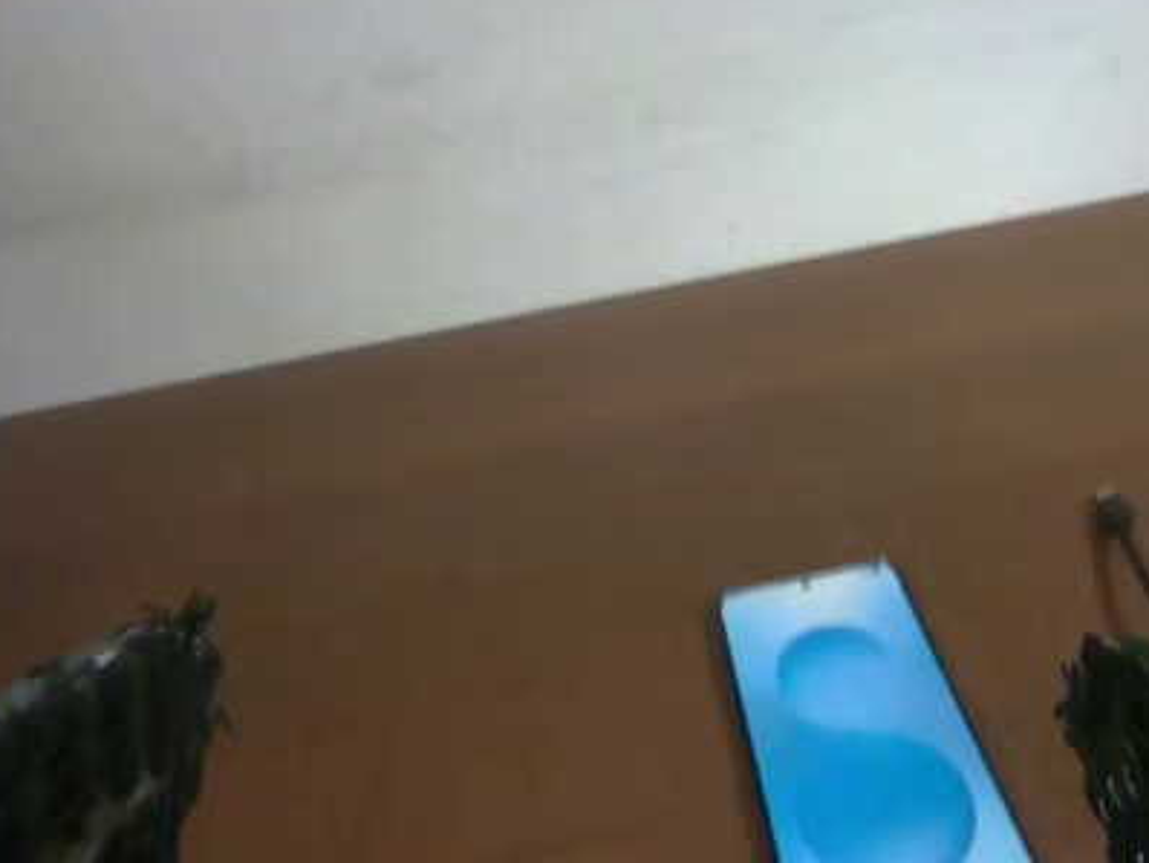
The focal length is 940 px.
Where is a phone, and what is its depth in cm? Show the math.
Pixel: (879, 786)
Endpoints: (754, 752), (960, 706)
Size in pixels = √((960 − 754)² + (752 − 706)²) = 211 px
True size ≈ 7.3 cm
Distance from the camera = focal length × true size / size in pixels = 940 × 7.3 / 211 = 32.5 cm
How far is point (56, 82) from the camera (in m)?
0.53
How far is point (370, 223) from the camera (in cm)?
59.9
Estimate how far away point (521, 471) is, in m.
0.49
